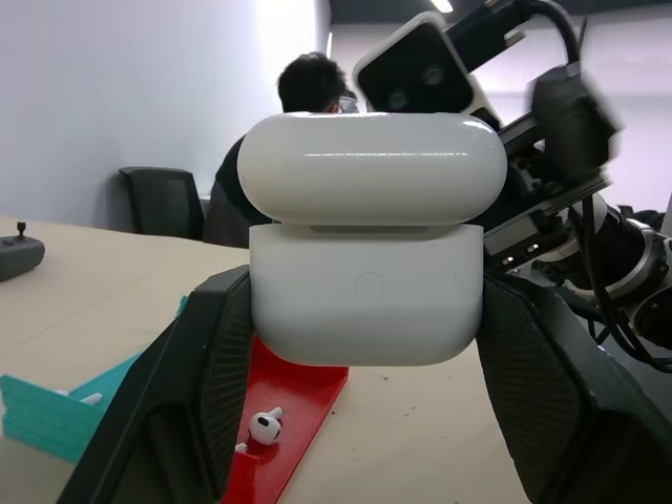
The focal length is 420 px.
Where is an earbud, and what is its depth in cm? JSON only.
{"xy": [265, 425], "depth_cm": 25.8}
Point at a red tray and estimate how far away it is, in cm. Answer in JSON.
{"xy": [307, 391], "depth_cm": 32.2}
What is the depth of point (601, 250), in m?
0.257
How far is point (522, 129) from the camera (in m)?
0.153
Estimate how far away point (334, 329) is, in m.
0.085
